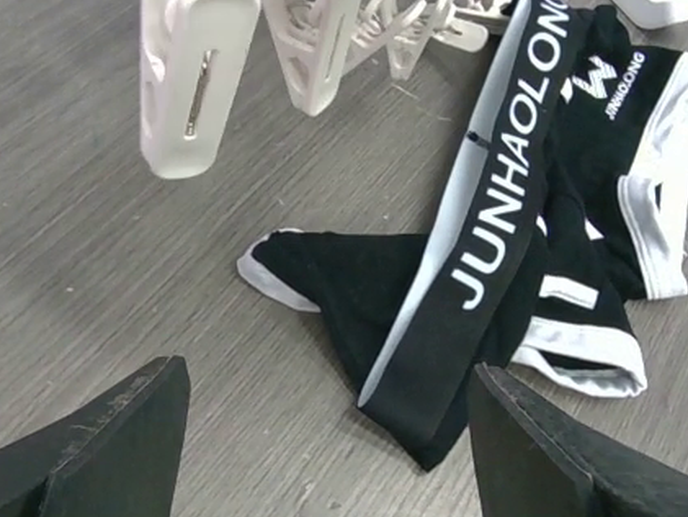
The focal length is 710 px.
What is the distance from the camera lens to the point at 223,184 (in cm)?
33.0

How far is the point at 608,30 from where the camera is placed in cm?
43.6

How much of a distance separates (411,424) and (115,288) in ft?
0.437

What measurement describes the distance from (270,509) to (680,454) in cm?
18.7

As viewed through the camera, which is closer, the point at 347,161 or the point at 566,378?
the point at 566,378

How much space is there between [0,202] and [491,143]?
216mm

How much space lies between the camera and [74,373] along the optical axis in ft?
0.883

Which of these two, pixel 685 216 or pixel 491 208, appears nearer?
pixel 491 208

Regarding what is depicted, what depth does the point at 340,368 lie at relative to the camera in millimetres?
296

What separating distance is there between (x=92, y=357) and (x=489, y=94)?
21.7 cm

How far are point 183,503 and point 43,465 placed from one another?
0.181 metres

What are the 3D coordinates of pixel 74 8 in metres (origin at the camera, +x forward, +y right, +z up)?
(0.364, -0.138, 0.127)

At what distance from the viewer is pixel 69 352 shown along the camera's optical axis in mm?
273

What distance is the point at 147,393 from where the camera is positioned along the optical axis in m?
0.118

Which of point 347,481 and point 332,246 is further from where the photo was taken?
point 332,246

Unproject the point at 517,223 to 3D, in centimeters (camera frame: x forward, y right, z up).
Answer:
(30.5, 7.4, 1.5)

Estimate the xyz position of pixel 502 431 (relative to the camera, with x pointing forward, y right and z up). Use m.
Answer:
(0.116, 0.026, -0.029)

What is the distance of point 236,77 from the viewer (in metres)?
0.142

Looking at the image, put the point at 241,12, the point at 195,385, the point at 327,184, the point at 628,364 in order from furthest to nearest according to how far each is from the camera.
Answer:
the point at 327,184
the point at 628,364
the point at 195,385
the point at 241,12

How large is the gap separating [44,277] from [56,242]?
0.66 inches

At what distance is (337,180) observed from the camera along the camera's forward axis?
0.347 meters

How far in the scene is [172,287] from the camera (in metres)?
0.298

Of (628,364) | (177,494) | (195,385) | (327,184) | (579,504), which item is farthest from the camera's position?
(327,184)
